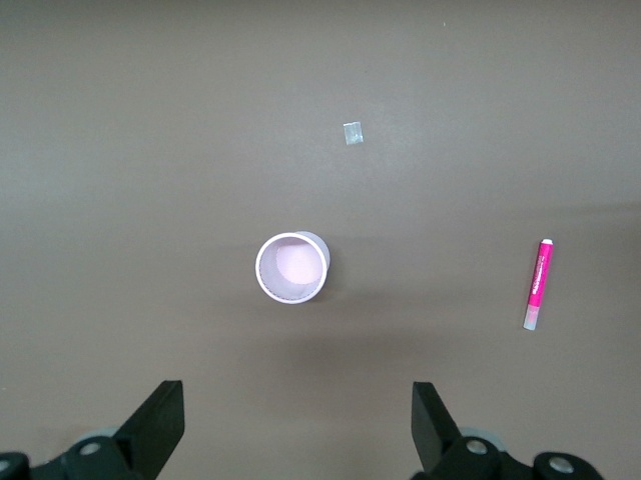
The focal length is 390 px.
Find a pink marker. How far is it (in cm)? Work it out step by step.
Position in the image: (537, 289)
Opposite edges: (529, 329), (548, 239)
Apparent size = √((548 − 529)² + (329 − 239)²) = 92 px
Real size ≈ 13.3 cm
Distance from the camera = focal length × real size / apparent size = 390 × 13.3 / 92 = 56.4 cm
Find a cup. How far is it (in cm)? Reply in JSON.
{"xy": [292, 260], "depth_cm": 57.4}
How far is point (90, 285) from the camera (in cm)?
60.9
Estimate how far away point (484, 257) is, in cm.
55.6
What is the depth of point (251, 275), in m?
0.586
